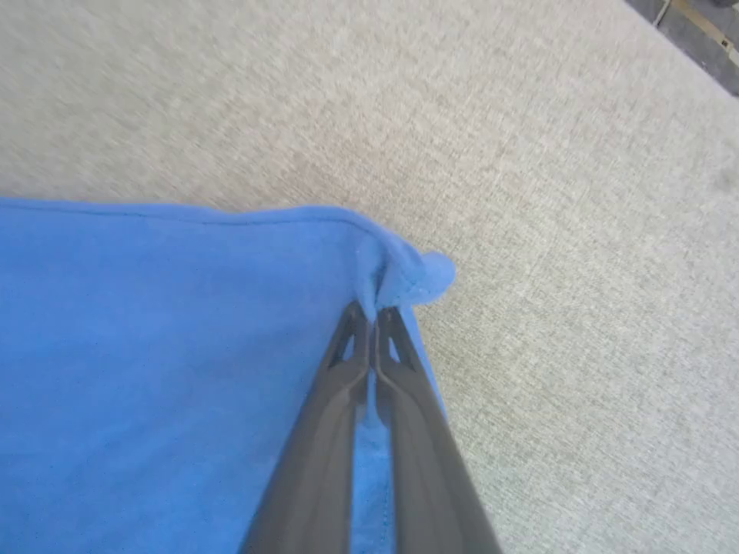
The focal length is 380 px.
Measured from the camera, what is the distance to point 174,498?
0.116 meters

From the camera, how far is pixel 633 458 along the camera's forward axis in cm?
15.1

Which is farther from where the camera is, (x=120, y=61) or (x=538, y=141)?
(x=538, y=141)

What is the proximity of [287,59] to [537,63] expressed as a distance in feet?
0.319

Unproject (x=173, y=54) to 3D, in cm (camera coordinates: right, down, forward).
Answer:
(-6.7, -7.6, 12.5)

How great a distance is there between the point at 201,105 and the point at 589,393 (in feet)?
0.582

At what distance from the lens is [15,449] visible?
110 mm

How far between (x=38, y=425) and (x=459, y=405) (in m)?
0.139

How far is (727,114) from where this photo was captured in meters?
0.170

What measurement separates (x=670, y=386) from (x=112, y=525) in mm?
209

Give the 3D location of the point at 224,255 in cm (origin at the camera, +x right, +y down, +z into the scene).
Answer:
(-4.6, -0.7, 12.0)

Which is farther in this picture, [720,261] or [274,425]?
[720,261]

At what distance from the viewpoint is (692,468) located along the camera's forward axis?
155 millimetres

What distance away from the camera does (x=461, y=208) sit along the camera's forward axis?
0.140m

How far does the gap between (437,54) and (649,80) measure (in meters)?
0.097

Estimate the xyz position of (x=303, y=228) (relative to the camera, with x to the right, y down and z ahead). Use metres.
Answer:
(-0.021, -0.016, 0.122)

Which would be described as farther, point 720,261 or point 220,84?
point 720,261

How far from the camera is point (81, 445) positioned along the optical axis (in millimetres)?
113

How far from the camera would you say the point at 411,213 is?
0.136 meters

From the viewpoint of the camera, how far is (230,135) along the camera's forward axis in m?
0.127

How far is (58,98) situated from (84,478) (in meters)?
0.124
